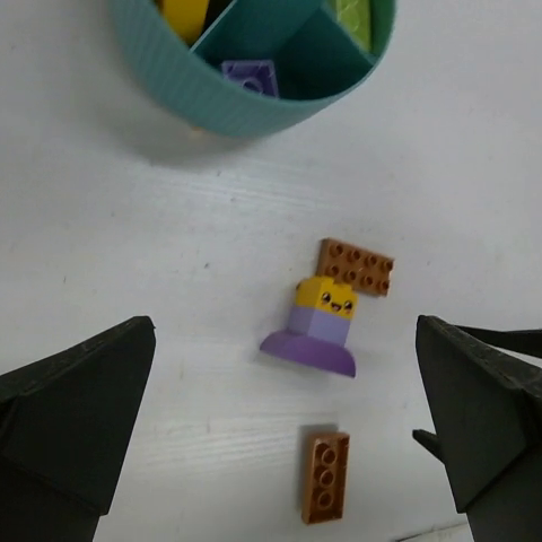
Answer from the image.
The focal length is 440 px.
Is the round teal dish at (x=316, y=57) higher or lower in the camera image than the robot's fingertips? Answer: higher
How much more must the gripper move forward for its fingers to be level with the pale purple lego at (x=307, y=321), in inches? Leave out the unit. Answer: 3.4
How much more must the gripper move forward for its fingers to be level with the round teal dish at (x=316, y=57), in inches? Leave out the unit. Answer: 7.2
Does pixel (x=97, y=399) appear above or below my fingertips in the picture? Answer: below
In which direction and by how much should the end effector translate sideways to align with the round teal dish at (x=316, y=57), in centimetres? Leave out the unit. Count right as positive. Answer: 1.7
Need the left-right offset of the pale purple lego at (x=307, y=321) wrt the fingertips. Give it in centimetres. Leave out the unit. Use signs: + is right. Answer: 1.2
